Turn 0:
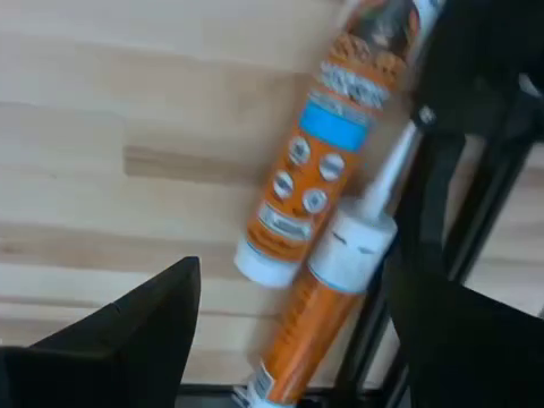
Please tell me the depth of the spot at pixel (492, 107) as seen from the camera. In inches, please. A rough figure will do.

10 inches.

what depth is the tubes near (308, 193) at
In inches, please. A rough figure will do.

9 inches.

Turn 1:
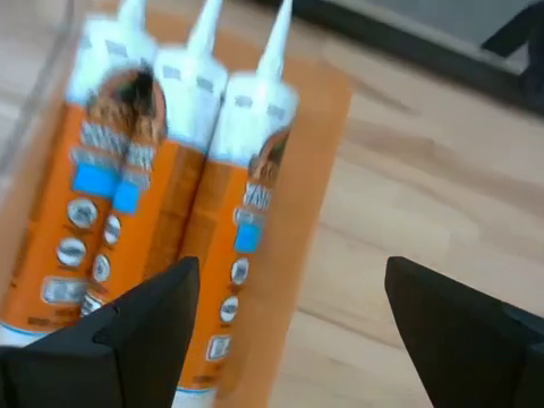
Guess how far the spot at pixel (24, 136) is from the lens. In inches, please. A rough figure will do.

11 inches.

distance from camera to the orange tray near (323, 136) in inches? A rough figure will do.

11 inches.

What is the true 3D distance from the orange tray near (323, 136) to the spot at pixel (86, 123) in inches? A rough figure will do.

6 inches.

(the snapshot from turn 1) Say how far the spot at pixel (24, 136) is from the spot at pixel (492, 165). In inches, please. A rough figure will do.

16 inches.

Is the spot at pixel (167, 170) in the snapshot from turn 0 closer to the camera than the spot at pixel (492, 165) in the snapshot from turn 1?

Yep.

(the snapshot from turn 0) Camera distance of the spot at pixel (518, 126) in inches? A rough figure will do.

10 inches.

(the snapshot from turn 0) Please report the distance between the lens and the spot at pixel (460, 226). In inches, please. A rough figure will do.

13 inches.

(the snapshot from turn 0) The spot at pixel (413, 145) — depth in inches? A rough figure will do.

11 inches.

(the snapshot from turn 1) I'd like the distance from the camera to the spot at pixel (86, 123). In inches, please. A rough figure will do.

8 inches.

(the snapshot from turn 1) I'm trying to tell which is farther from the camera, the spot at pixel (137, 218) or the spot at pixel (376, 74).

The spot at pixel (376, 74).

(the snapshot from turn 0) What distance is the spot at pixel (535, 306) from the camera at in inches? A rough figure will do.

15 inches.

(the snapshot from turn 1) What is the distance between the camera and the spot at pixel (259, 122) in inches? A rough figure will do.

9 inches.

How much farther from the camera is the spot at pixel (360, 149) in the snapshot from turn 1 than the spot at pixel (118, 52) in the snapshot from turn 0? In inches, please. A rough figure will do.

4 inches.

